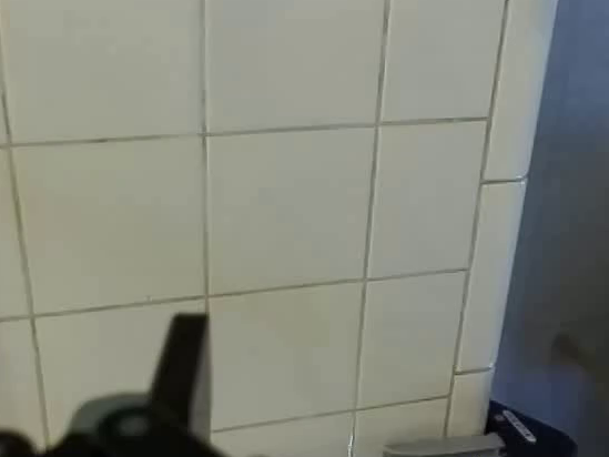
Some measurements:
the spot at [71, 39] distance from viewpoint (inches) = 18
the spot at [567, 263] depth estimate (inches) = 73
estimated depth of the spot at [110, 170] (inches) = 19
closer to camera (the spot at [349, 447] vs the spot at [26, 280]) = spot at [26, 280]
distance camera to the spot at [504, 90] (inches) = 21
the spot at [504, 90] → the spot at [110, 170] length (inches) = 10
straight-line distance the spot at [26, 280] to the spot at [349, 447] (inches) = 11
measured depth of the spot at [588, 342] (inches) = 77
